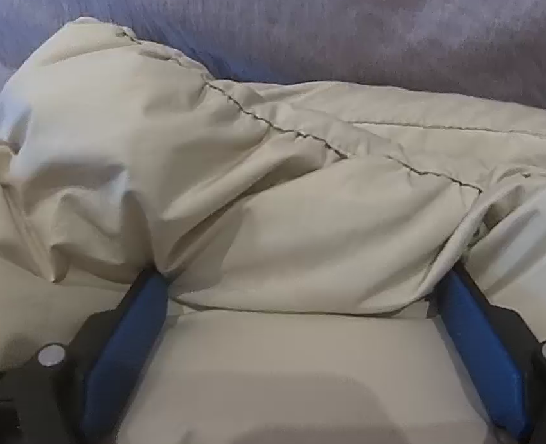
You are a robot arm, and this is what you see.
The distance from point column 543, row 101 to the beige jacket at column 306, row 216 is 15.7 centimetres.
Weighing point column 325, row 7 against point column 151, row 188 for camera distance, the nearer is point column 151, row 188.
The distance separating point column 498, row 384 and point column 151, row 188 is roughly 9.2 centimetres.
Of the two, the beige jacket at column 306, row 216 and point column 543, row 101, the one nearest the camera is the beige jacket at column 306, row 216.
